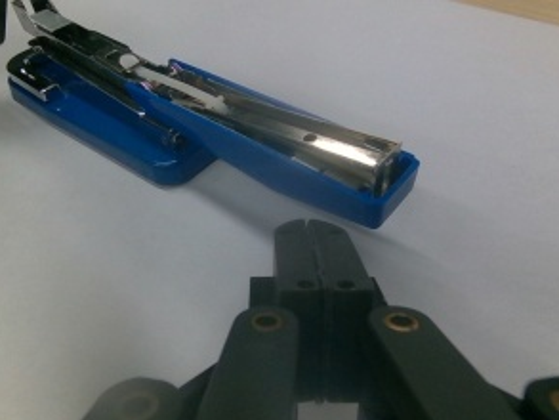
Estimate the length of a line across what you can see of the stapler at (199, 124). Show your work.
Actual size ~ 4.5 cm
Endpoints: (176, 183), (219, 77)
Size in pixels = sqrt((219 - 176)**2 + (183 - 77)**2) = 114 px
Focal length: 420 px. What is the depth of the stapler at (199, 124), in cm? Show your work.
Distance from the camera = focal length * actual size / size in pixels = 420 * 4.5 / 114 = 16.6 cm
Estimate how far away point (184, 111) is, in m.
0.150
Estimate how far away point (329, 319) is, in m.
0.075
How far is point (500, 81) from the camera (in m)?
0.205
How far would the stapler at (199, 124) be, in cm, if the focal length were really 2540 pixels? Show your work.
Distance from the camera = focal length * actual size / size in pixels = 2540 * 4.5 / 114 = 100.3 cm
